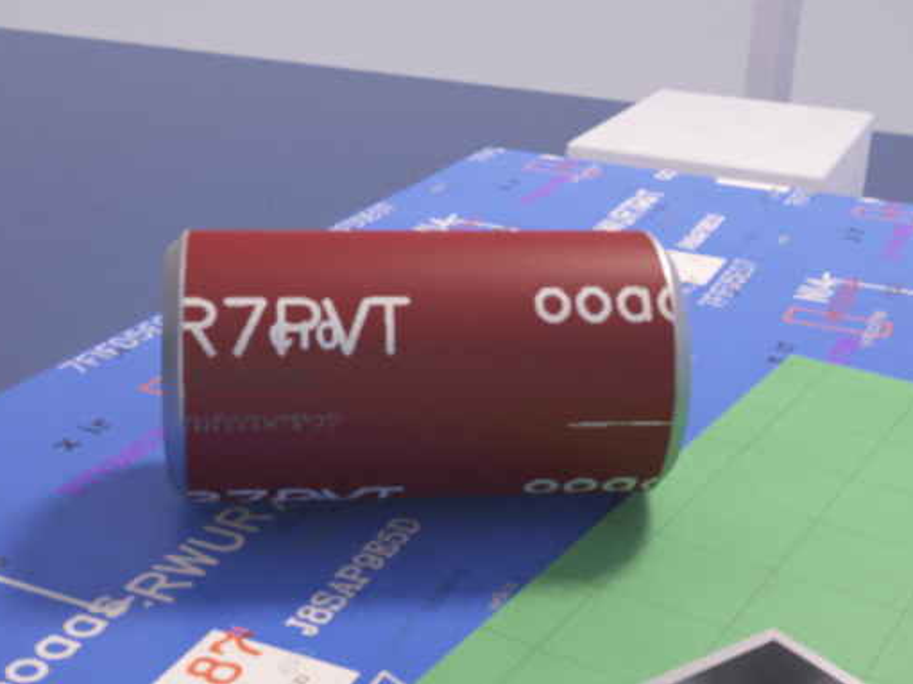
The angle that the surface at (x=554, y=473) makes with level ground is 57°.
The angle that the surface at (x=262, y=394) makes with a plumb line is 11°.
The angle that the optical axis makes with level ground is 21°.
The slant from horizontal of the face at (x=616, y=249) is 13°.
